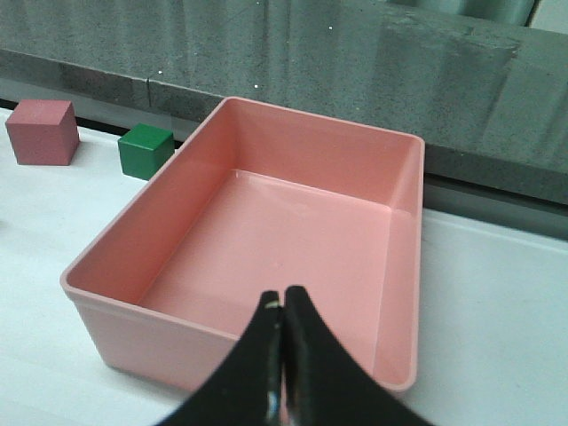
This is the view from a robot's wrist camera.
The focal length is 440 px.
Query: Check whether the distance from the camera to pixel (37, 319) exceeds 60 cm.
[A] No
[B] Yes
Result: A
Query: need distance pixel (316, 406) to pixel (213, 185)
[A] 47.3 cm
[B] 103.9 cm
[C] 21.6 cm
[D] 9.8 cm
Result: A
Query: camera to pixel (316, 406) distance pls
[A] 9.6 cm
[B] 6.5 cm
[C] 4.4 cm
[D] 14.3 cm
Result: B
Query: i need the depth for pixel (387, 361)
[A] 65.4 cm
[B] 33.5 cm
Result: B
Query: Estimate how far from the lens pixel (514, 271) is.
[A] 99.0 cm
[B] 49.6 cm
Result: B
